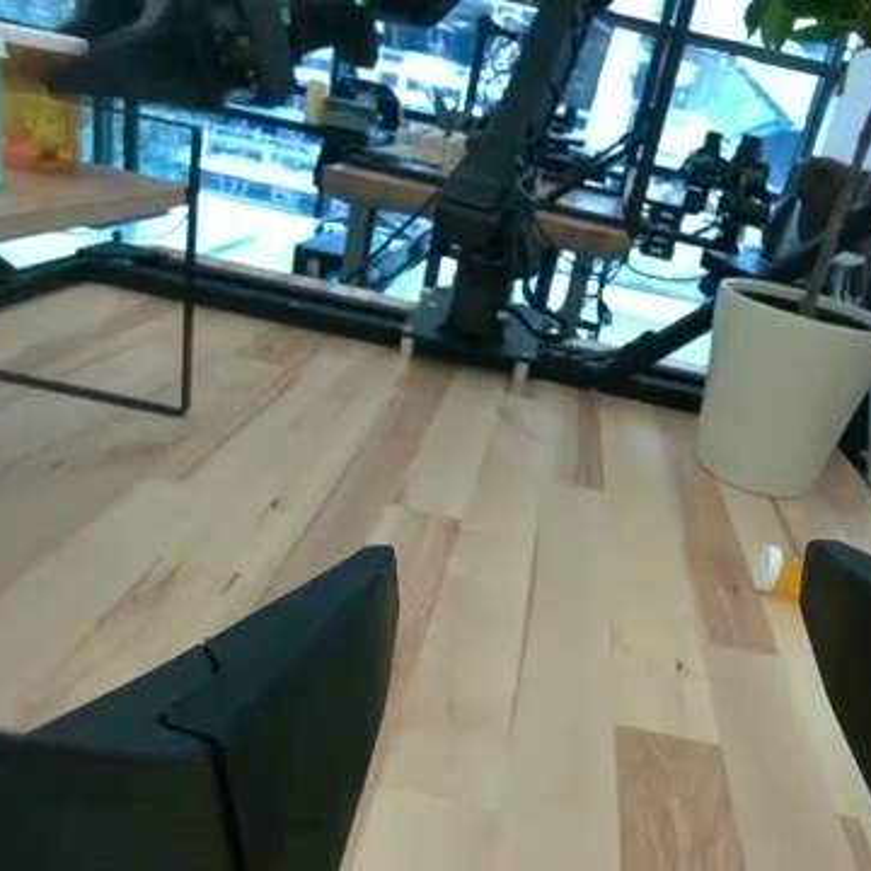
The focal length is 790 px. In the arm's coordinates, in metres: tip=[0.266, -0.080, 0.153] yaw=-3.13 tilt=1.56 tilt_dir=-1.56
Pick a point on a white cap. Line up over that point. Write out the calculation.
White cap: at (61, 39)
Where the gripper would land: below the image
Gap right in the image ≈ -0.261 m
Gap up in the image ≈ 0.331 m
Image right, in the arm's axes = (cos(yaw), sin(yaw)) = (cos(-3.13), sin(-3.13)) = (-1.000, -0.012)
Image up, in the arm's axes = (-sin(yaw), cos(yaw)) = (0.012, -1.000)
Move = gap right · image right + gap up · image up = -0.261 · (-1.000, -0.012) + 0.331 · (0.012, -1.000) = (0.265, -0.328) m
Target = tip + move = (0.266, -0.080) + (0.265, -0.328) = (0.531, -0.408) m
Distance to move = √(0.265² + (-0.328)²) = 0.422 m
Already lined up (within 0.02 m)? 0.422 ≥ 0.02, so no
